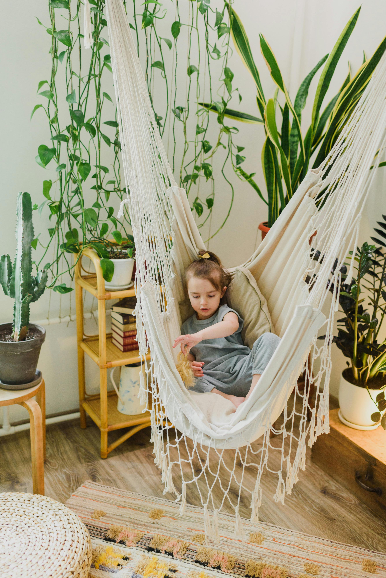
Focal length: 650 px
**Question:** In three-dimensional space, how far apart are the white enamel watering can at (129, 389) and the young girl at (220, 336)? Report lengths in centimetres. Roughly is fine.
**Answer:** 61

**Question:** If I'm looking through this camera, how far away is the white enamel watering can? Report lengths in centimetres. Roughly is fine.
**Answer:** 260

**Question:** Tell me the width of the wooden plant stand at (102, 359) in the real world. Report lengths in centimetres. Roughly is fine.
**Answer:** 28

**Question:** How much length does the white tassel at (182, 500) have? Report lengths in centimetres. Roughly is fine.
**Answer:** 10

